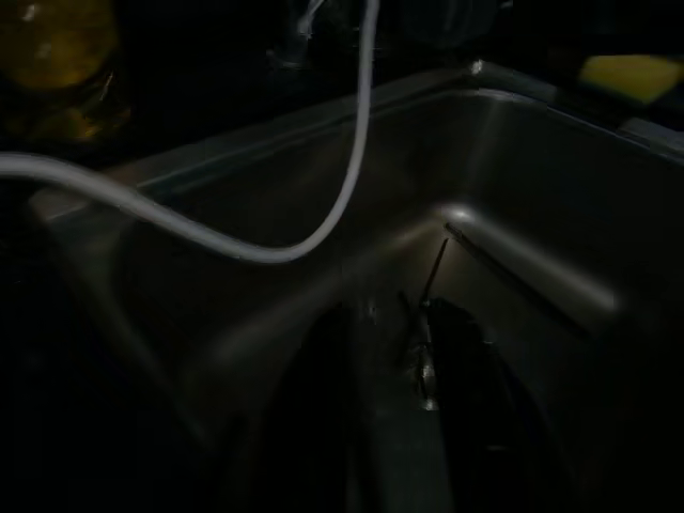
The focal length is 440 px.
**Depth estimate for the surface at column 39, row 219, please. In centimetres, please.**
23 centimetres

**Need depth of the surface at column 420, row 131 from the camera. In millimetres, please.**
453 millimetres

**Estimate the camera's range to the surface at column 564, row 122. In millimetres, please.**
448 millimetres

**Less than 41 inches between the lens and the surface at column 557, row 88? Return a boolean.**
true

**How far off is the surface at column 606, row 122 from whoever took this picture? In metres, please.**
0.43 metres

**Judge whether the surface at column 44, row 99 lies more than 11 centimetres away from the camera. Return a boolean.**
true

